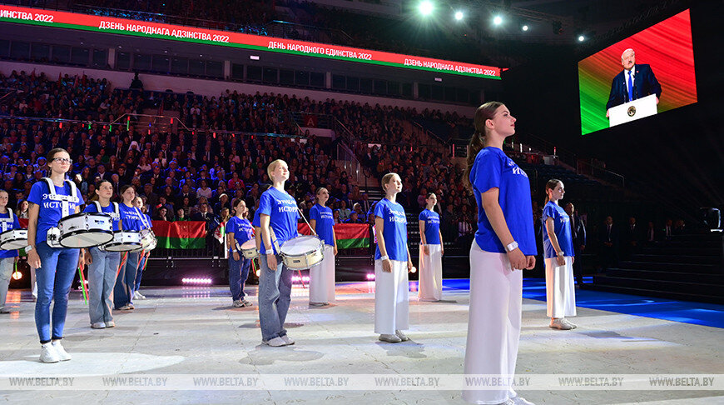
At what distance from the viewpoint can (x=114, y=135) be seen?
17203mm

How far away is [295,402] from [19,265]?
453 inches

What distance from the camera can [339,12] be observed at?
97.2 ft

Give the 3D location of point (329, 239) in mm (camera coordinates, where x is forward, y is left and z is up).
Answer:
(8656, 612, -690)

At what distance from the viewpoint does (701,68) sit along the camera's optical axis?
52.5ft

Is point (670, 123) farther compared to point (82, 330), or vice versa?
point (670, 123)

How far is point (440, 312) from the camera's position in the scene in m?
7.65

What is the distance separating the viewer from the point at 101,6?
947 inches

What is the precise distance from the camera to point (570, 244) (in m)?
6.51

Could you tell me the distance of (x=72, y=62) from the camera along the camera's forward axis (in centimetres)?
2475

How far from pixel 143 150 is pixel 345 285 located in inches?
379

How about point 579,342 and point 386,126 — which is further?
point 386,126

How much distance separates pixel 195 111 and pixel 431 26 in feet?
55.7

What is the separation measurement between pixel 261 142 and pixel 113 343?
14814 mm

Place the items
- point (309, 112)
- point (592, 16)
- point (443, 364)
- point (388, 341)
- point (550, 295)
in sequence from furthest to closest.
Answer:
1. point (592, 16)
2. point (309, 112)
3. point (550, 295)
4. point (388, 341)
5. point (443, 364)

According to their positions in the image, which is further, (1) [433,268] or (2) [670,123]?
(2) [670,123]

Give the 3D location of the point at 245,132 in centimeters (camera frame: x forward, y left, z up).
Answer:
(1995, 498, 302)

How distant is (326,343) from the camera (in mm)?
5102

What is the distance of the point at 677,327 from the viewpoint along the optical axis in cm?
620

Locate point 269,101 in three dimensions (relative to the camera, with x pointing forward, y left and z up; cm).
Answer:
(2502, 499, 544)

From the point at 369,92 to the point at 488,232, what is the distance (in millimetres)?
27089

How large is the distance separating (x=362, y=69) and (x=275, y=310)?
81.6ft

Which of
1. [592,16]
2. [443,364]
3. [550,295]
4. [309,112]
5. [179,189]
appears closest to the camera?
[443,364]
